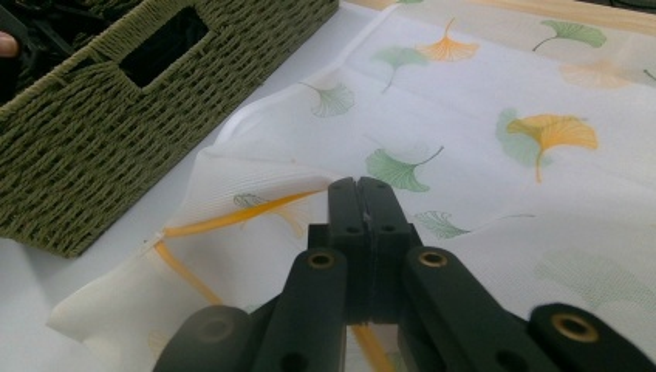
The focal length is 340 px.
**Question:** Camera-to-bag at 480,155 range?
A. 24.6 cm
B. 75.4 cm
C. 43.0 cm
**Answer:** A.

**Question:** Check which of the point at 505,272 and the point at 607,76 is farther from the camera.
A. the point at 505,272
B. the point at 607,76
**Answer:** B.

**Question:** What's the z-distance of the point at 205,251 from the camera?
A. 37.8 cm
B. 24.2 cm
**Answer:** B.

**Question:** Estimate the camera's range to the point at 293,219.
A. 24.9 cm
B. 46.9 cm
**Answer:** A.

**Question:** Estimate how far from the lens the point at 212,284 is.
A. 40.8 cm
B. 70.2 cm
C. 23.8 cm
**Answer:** C.

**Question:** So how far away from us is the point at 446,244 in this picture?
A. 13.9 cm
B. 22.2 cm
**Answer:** B.

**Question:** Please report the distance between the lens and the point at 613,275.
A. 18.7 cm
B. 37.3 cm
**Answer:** A.

